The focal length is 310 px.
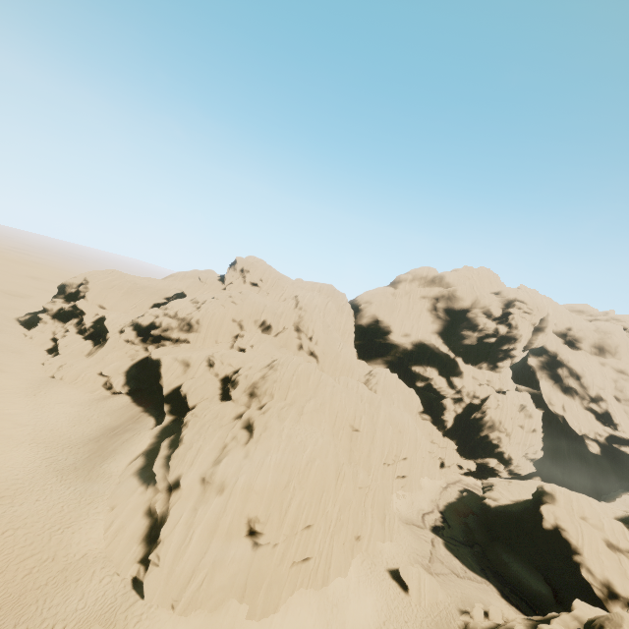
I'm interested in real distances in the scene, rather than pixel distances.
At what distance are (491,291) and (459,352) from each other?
21400 millimetres

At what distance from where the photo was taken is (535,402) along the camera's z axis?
71188mm

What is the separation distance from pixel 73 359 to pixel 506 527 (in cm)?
6515

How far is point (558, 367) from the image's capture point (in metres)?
75.1

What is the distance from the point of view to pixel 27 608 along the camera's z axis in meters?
17.3

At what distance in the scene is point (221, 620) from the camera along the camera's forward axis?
1969cm

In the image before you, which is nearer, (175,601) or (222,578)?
(175,601)

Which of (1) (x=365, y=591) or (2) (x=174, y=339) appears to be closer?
(1) (x=365, y=591)

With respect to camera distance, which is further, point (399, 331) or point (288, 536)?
point (399, 331)

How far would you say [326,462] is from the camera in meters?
27.7

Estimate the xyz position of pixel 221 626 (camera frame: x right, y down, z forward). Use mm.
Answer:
(-5759, 19348, 19500)

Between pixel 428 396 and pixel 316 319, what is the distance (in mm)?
31769

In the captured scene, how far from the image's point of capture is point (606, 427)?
62500 mm

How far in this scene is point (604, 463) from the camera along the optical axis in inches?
2397

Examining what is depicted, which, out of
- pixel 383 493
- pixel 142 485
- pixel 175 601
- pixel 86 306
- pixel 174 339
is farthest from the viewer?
pixel 86 306

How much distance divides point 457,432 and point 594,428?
91.5ft

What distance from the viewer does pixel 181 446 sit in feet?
90.7

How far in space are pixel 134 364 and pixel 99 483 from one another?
24115 millimetres

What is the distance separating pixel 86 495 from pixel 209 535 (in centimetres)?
1119

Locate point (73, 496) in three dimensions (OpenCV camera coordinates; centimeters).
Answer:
(-1887, 1426, 2459)

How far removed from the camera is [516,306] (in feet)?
214

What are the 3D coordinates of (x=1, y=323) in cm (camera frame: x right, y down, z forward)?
(-6199, 185, 6228)

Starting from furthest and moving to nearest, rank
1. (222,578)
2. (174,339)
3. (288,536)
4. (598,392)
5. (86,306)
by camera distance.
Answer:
(598,392) → (86,306) → (174,339) → (288,536) → (222,578)
